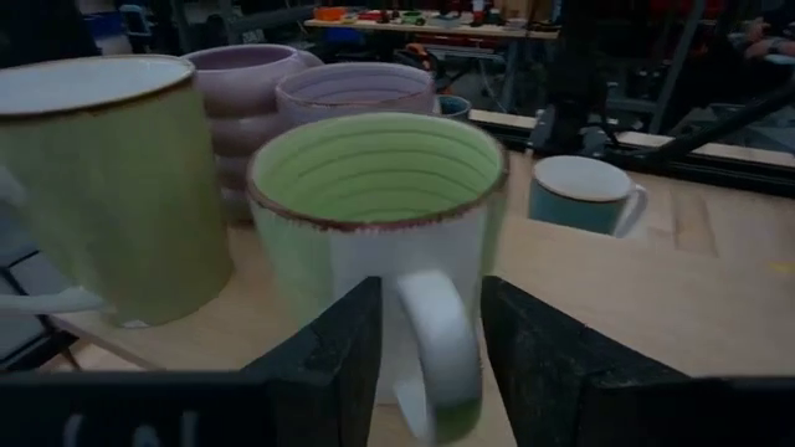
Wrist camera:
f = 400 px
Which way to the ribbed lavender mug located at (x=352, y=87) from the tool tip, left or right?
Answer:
left
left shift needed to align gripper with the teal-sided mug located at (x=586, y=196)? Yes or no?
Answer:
no
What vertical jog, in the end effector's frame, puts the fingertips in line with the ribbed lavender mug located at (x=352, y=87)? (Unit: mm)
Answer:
52 mm up
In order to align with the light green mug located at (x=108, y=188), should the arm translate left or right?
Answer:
left
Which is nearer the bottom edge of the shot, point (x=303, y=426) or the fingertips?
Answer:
point (x=303, y=426)
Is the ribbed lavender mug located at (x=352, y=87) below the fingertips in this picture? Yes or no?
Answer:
no
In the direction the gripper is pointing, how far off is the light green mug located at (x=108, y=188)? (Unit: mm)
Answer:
63 mm
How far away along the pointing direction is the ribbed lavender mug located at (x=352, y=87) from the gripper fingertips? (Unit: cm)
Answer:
18.3 cm
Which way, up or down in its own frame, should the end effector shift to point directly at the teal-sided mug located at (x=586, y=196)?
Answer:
down
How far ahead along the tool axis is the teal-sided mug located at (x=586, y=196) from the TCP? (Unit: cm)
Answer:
27.0 cm
